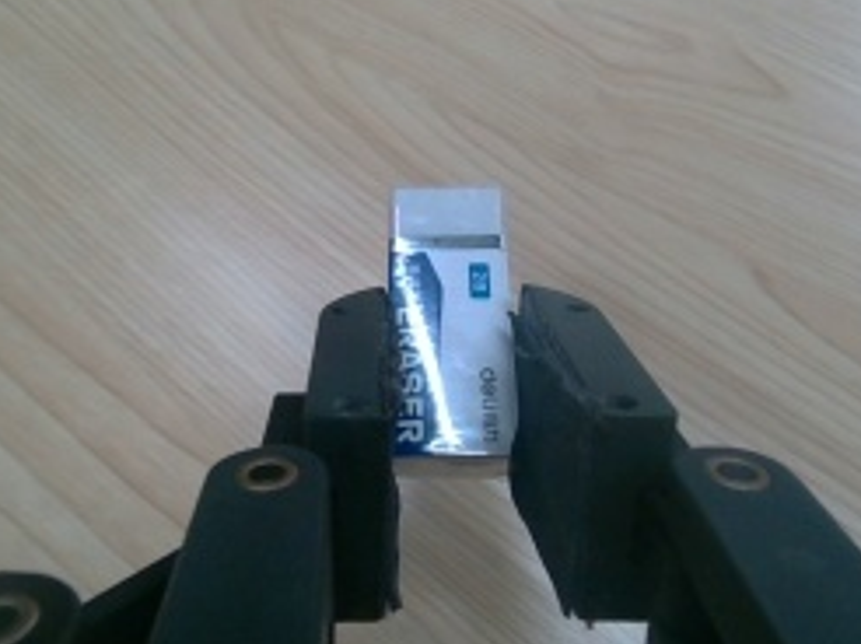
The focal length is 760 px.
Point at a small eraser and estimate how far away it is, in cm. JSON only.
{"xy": [446, 330], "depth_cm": 9.3}
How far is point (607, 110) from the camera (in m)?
0.185
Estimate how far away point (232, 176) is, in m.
0.185
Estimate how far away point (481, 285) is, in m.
0.095
